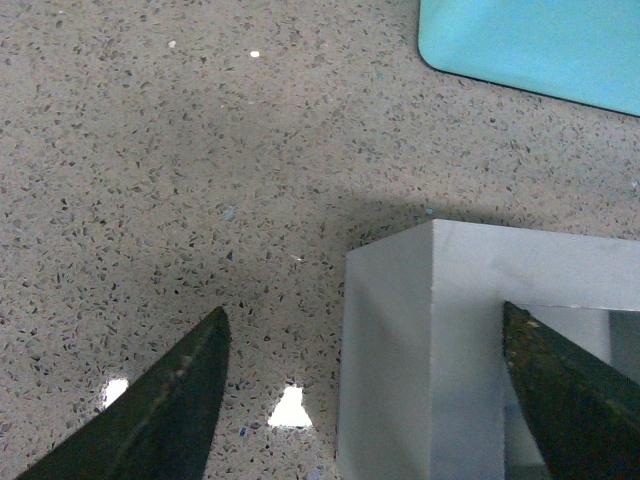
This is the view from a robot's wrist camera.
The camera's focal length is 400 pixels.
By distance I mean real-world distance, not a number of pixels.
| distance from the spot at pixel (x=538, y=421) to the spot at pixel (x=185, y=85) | 17.0cm |
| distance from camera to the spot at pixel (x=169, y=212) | 15.9cm |
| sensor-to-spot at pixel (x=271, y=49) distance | 17.9cm |
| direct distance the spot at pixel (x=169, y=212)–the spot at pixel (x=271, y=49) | 8.7cm |
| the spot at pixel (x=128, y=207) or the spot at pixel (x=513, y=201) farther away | the spot at pixel (x=513, y=201) |
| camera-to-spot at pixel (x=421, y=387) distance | 9.6cm |
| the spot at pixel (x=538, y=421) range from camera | 8.4cm |
